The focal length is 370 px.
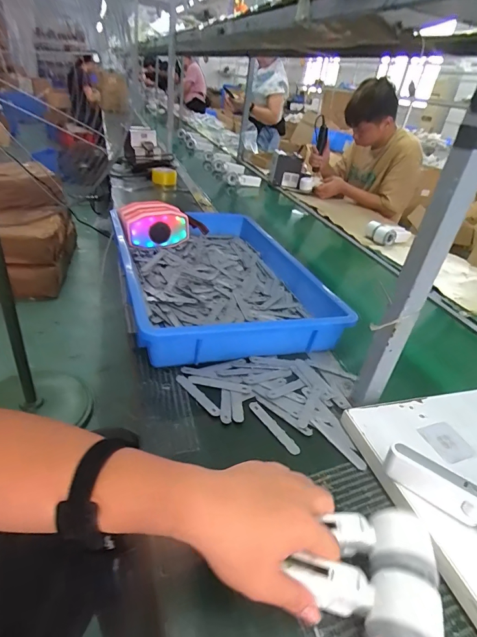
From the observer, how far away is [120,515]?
11.60 inches

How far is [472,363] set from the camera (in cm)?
81.9

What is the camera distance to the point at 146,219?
0.848m

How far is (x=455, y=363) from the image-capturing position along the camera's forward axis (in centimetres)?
84.4

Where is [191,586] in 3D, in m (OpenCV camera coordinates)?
(-0.043, 0.242, 0.332)

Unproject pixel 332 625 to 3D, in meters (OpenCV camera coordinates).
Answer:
(0.083, 0.272, 0.325)

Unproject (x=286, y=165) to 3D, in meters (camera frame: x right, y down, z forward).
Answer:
(0.223, -0.717, 1.716)

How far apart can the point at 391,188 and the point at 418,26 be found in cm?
93.4

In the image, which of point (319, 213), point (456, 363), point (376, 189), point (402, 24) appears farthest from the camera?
point (376, 189)

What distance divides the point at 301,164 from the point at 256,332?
1.333 m

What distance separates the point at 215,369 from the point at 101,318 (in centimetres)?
143.3

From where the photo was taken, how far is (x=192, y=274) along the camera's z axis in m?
0.799

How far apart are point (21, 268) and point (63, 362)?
2.078 ft

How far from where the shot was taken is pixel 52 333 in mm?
1747

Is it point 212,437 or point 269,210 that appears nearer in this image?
point 212,437

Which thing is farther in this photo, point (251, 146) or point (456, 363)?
point (251, 146)

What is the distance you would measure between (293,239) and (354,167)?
0.427 m

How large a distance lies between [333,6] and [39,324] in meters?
1.724

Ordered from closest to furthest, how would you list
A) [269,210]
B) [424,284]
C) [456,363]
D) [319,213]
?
[424,284] → [456,363] → [319,213] → [269,210]

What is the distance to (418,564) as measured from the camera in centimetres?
32.7

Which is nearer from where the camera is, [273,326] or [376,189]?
[273,326]

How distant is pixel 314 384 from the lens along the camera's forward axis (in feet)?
1.906

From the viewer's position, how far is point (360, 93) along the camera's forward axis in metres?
1.405
